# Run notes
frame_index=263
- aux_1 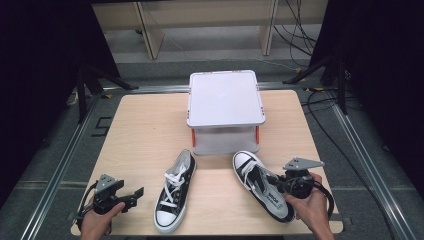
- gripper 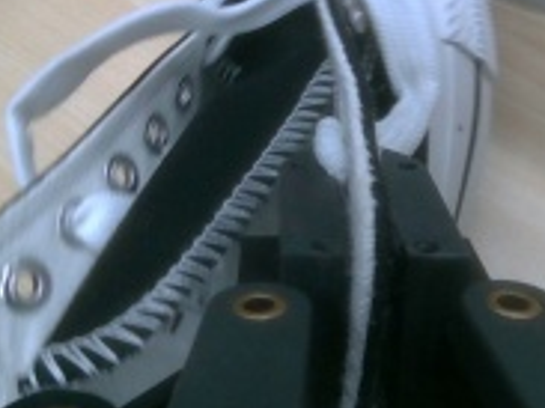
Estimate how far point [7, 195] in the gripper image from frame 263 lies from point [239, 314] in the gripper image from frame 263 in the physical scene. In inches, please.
around 6.7 inches
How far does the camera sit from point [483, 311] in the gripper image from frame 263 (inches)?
around 2.7 inches
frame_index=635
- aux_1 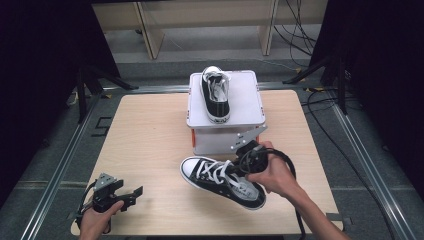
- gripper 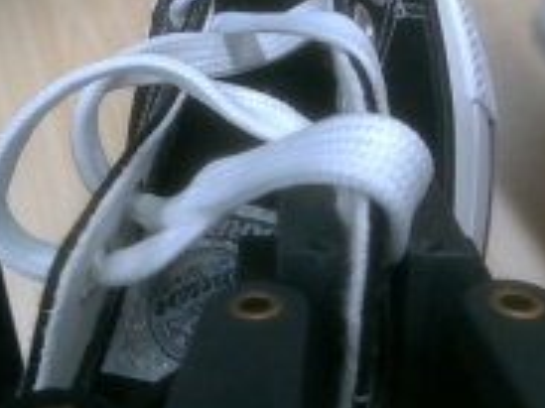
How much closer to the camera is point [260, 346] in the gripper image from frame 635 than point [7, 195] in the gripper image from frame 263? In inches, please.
6.0 inches
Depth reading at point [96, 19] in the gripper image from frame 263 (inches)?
around 9.8 inches
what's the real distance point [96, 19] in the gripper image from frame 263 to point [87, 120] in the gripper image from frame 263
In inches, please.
around 2.0 inches
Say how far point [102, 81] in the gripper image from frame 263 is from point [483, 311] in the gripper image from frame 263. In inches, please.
around 7.5 inches
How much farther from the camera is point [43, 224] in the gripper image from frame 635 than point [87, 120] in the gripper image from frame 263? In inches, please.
2.7 inches
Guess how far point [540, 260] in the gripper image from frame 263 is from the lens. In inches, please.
around 7.1 inches
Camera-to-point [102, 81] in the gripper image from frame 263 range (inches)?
around 9.2 inches
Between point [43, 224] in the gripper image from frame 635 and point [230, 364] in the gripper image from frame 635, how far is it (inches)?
around 9.9 inches
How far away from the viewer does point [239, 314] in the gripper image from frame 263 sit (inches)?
around 2.8 inches
